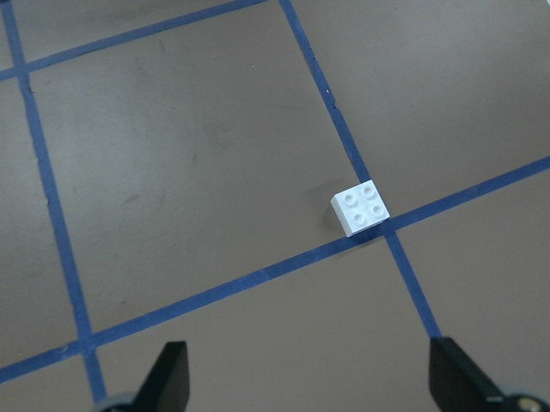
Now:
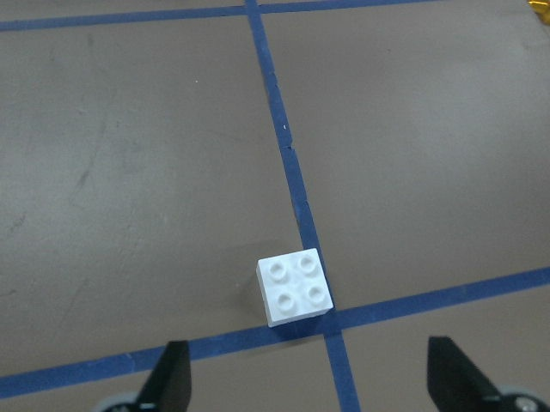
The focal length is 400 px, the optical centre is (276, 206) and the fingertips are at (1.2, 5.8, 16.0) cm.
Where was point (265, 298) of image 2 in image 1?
[343, 219]
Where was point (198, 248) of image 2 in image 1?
[287, 193]
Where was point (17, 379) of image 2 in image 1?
[197, 297]
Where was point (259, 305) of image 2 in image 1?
[337, 224]
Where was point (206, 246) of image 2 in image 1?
[292, 191]
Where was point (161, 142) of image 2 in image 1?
[240, 121]
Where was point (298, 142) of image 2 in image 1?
[340, 101]
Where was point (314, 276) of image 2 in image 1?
[374, 199]
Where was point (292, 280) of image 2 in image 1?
[360, 204]
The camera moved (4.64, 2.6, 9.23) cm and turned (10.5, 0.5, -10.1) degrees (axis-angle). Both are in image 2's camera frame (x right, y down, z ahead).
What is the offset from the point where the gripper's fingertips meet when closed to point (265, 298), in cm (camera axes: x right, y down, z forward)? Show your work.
Match in image 1: (343, 219)
Lens distortion: small
Without the rotation = (343, 219) rotated by (-10.5, -0.5, 10.1) degrees = (331, 305)
Shift in x = 331 - 265 = 66 px
Pixels from centre = 331 - 276 = 55 px
Depth = (focal length * move right - pixels from centre * move ahead) / shift = (400 * 4.64 - 55 * 9.23) / 66 = (1856 - 507.65) / 66 = 1348.35 / 66 = 20.4 cm
Right of the camera = (x - centre x) * depth / focal length = (265 - 276) * 20.4 / 400 = -0.6 cm
Down from the camera = (y - centre y) * depth / focal length = (298 - 206) * 20.4 / 400 = 4.7 cm
Offset = (right, down, depth) - fingertips = (-0.6, 4.7, 20.4) - (1.2, 5.8, 16.0) = (-1.8, -1.1, 4.4) cm
Would closing now pinch that exact spot? no
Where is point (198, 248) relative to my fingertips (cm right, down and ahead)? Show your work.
Match in image 1: (287, 193)
Lens distortion: small
Without the rotation = (287, 193) rotated by (-10.5, -0.5, 10.1) degrees = (279, 268)
Shift in x = 279 - 198 = 81 px
Pixels from centre = 279 - 276 = 3 px
Depth = (focal length * move right - pixels from centre * move ahead) / shift = (400 * 4.64 - 3 * 9.23) / 81 = (1856 - 27.69) / 81 = 1828.31 / 81 = 22.6 cm
Right of the camera = (x - centre x) * depth / focal length = (198 - 276) * 22.6 / 400 = -4.4 cm
Down from the camera = (y - centre y) * depth / focal length = (248 - 206) * 22.6 / 400 = 2.4 cm
Offset = (right, down, depth) - fingertips = (-4.4, 2.4, 22.6) - (1.2, 5.8, 16.0) = (-5.6, -3.4, 6.6) cm
Would closing now pinch that exact spot? no
